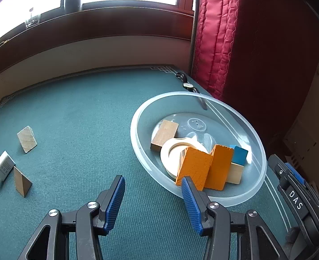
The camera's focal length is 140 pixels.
* **estimated depth of point column 120, row 252:** 9.6 centimetres
* **distance from camera to the red curtain at column 230, row 46:** 27.4 centimetres
* **the small plain cube at column 236, row 174 to point column 187, row 81 dist:** 30.4 centimetres
* **the brown wooden block at column 165, row 135 depth from viewpoint:** 20.8 centimetres
* **more distant of the small plain cube at column 236, row 174 / point column 187, row 81:** point column 187, row 81
* **the wristwatch at column 189, row 86 depth estimate:** 37.5 centimetres
* **depth at the blue cube at column 239, row 154:** 20.1 centimetres
